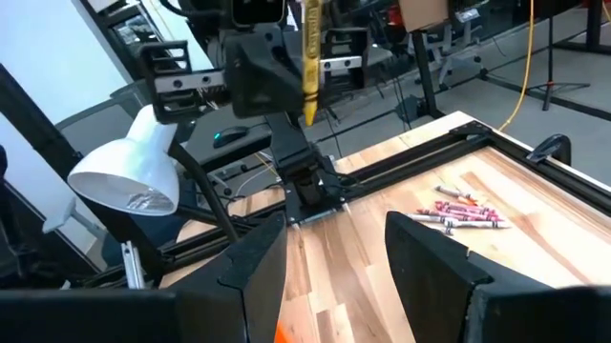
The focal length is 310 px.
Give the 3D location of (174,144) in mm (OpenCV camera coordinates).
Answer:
(-208, -41, 467)

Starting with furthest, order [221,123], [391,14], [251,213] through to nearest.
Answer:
[391,14] > [221,123] > [251,213]

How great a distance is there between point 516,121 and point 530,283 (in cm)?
248.2

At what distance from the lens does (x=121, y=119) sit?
1.752 meters

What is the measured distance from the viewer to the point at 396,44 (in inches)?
134.67

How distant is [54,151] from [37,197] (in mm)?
2253

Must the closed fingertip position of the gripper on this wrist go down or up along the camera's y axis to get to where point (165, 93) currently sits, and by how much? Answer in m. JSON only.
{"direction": "up", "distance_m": 0.075}

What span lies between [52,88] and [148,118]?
3.037 m

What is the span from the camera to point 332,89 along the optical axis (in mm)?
284

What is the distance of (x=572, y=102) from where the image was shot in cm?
204.5

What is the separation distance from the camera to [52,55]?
263.4 centimetres

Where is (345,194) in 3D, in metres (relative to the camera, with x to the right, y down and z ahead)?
(0.068, 0.048, 0.622)

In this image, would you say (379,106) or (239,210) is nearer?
(239,210)

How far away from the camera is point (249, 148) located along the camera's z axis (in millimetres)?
989

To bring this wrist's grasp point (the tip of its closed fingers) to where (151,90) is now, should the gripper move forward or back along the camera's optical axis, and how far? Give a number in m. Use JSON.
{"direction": "forward", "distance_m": 0.104}

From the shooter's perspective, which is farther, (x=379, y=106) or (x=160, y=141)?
(x=379, y=106)

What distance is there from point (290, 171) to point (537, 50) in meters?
3.262

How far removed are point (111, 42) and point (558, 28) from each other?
4.473 metres

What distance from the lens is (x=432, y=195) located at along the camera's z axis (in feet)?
1.805

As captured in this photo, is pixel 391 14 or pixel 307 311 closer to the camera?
pixel 307 311

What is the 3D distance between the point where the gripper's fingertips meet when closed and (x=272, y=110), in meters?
0.125

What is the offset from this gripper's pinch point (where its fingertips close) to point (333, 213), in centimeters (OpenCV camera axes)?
(3.4, 6.7, 50.5)

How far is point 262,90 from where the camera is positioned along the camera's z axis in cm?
21.4

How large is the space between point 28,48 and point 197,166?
310.7cm

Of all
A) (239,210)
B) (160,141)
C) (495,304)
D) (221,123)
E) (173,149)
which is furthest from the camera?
(221,123)

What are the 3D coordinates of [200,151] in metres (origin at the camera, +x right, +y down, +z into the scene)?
(-0.383, -0.069, 1.060)

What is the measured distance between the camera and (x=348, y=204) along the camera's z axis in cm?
61.9
